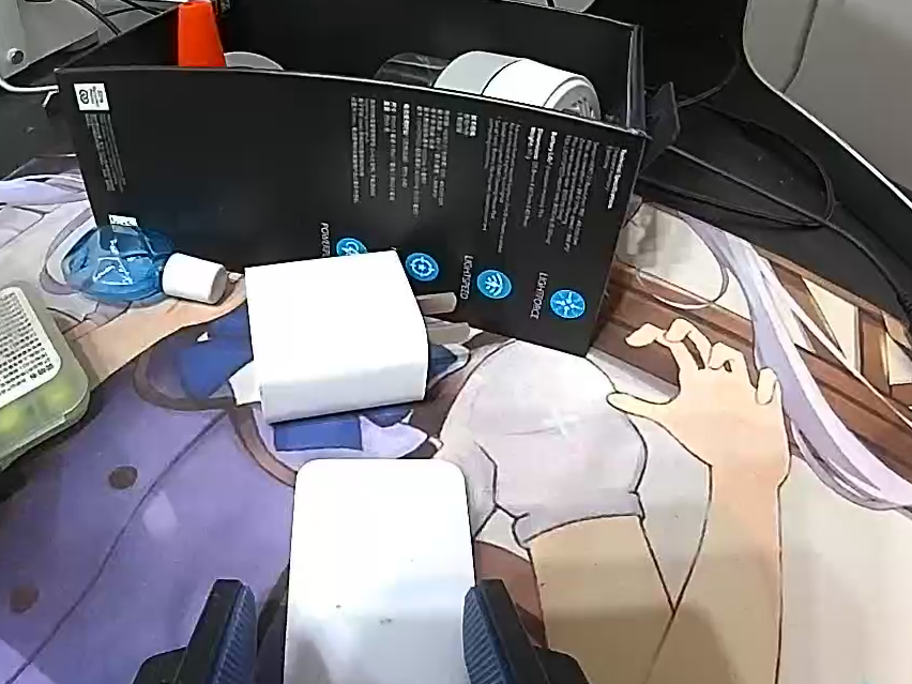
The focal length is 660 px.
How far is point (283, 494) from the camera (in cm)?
15.8
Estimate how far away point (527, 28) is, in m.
0.211
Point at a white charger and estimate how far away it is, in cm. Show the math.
Position in the image: (333, 334)
Endpoints: (252, 347), (424, 322)
Size in the image = √((424 − 252)² + (347 − 322)²) = 174 px
Actual size ≈ 4.2 cm
Distance = focal length × actual size / size in the image = 660 × 4.2 / 174 = 15.9 cm
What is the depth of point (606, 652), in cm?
13.1
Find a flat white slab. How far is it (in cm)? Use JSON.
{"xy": [381, 640], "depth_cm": 12.8}
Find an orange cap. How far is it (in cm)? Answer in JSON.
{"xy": [198, 31], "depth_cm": 16.4}
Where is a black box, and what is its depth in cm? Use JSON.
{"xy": [360, 169], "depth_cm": 16.5}
